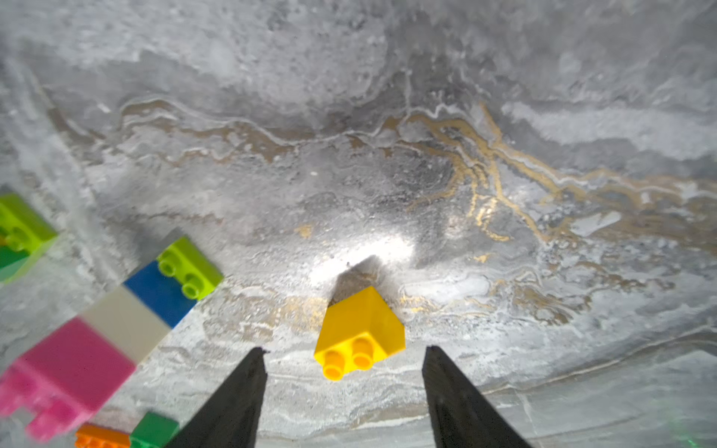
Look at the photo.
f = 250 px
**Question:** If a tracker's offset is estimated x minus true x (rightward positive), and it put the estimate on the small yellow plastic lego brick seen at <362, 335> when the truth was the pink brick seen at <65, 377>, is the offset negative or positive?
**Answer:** Positive

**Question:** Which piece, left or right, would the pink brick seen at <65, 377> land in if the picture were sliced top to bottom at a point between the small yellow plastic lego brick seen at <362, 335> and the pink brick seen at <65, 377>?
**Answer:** Left

